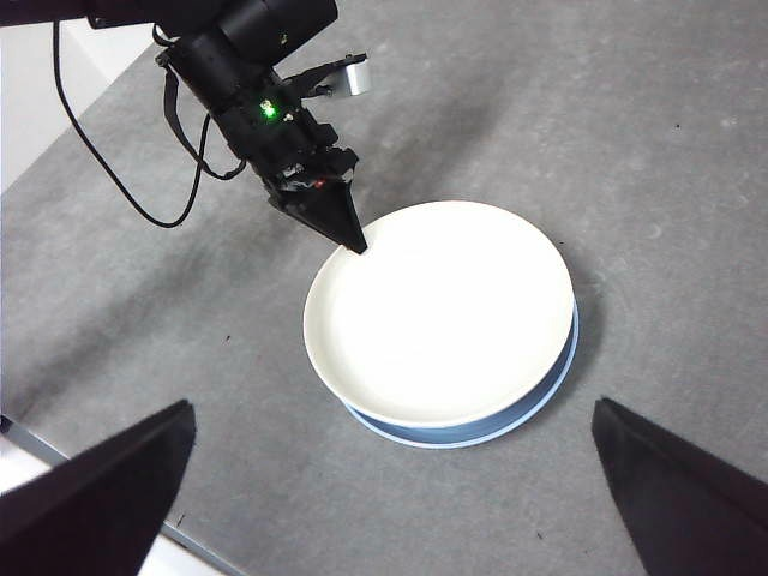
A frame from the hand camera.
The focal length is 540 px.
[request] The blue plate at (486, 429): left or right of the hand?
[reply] Right
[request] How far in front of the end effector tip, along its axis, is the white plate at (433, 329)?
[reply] 27.7 cm
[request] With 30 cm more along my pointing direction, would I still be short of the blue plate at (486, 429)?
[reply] No
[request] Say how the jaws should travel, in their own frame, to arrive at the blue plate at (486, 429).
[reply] Right 6.3 cm, then down 15.3 cm, then forward 20.6 cm
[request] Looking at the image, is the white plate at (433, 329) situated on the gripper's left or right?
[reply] Right
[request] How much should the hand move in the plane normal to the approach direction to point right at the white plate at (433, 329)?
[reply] Right 3.1 cm, then down 11.2 cm
